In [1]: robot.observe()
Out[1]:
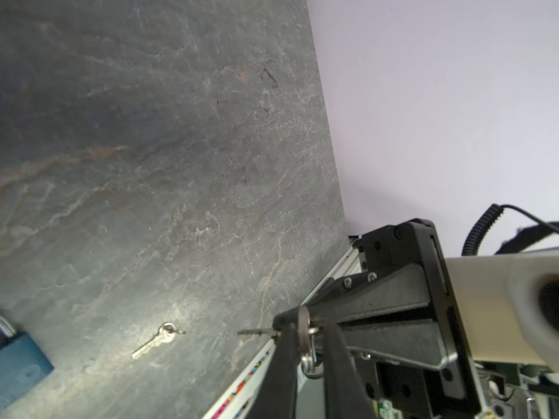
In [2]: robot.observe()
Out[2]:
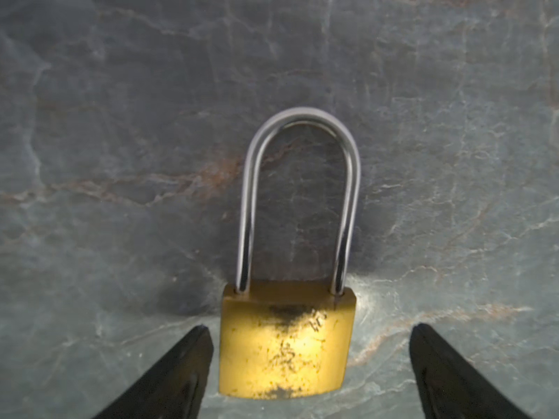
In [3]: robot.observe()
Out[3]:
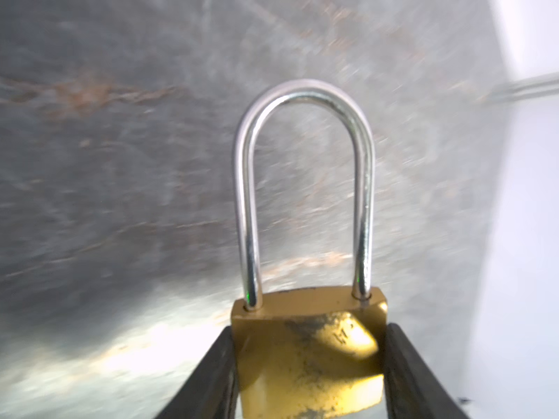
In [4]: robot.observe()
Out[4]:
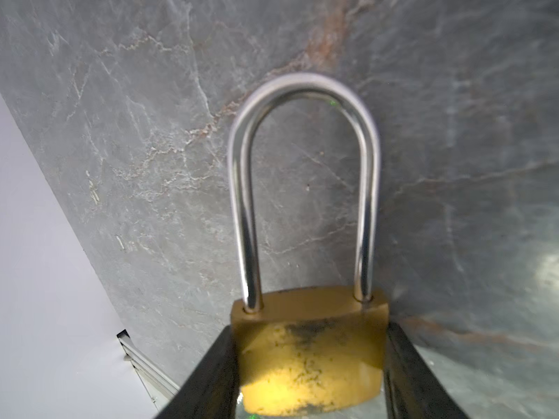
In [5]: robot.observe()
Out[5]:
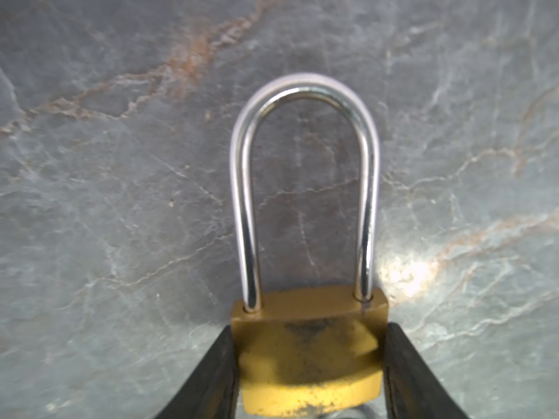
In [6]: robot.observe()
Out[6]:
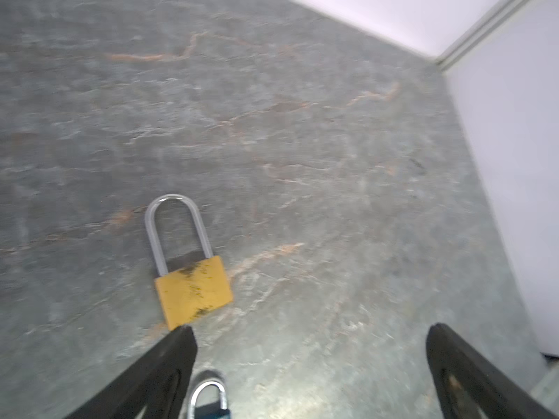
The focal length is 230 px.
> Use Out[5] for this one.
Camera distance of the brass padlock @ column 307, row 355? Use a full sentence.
Relative to the camera, the brass padlock @ column 307, row 355 sits at a depth of 84 millimetres.
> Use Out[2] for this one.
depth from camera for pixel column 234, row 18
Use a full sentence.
From the look of it, pixel column 234, row 18 is 84 millimetres from the camera.
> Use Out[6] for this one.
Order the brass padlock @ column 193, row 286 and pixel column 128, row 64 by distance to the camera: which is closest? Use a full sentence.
Of pixel column 128, row 64 and the brass padlock @ column 193, row 286, the one nearer the lens is the brass padlock @ column 193, row 286.
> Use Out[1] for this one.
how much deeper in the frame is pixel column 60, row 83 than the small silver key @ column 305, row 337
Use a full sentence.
The depth of pixel column 60, row 83 exceeds that of the small silver key @ column 305, row 337 by 130 millimetres.
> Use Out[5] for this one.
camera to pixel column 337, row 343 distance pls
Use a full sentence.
Measured from the camera, pixel column 337, row 343 is 83 millimetres away.
